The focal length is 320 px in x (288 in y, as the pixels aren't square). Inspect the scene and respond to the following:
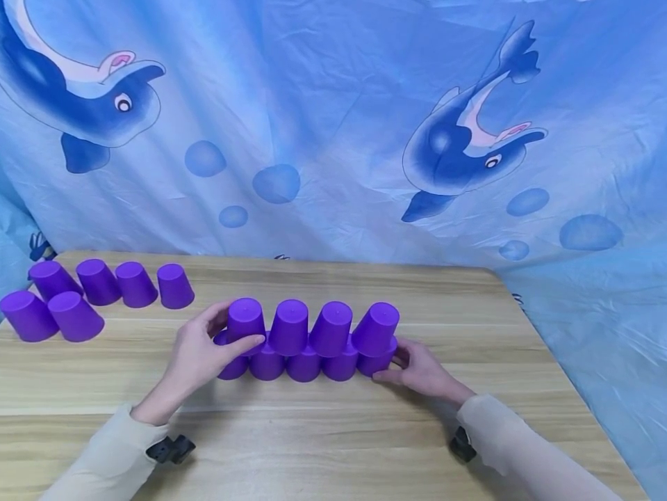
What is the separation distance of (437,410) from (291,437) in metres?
0.233

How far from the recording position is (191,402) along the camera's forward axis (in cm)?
47.2

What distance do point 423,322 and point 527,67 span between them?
501mm

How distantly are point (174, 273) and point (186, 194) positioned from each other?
167 millimetres

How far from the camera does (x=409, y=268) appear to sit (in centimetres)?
80.7

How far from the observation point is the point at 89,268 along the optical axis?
0.525 m

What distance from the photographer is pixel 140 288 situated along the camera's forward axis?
22.18 inches

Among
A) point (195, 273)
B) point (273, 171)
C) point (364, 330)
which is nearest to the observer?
point (364, 330)

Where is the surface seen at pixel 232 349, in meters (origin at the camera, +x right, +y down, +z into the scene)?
(-0.122, 0.131, 0.381)

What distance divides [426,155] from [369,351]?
0.369m

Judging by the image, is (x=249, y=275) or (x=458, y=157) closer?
(x=458, y=157)

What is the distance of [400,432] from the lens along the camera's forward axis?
1.631 ft

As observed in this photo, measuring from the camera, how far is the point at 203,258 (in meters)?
0.712

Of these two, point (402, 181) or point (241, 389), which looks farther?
point (402, 181)

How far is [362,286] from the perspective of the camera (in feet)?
2.394

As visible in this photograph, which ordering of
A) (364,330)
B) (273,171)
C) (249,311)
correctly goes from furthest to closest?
(273,171) → (364,330) → (249,311)

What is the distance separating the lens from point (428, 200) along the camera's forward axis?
2.046 feet

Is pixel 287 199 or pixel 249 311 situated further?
pixel 287 199

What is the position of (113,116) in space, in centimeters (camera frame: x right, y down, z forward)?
(-32.9, -22.3, 46.4)

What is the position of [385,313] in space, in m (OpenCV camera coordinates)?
(0.072, 0.098, 0.455)

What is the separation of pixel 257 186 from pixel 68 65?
30.4 cm

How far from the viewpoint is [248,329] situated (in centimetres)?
41.6

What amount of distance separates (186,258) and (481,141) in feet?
2.082
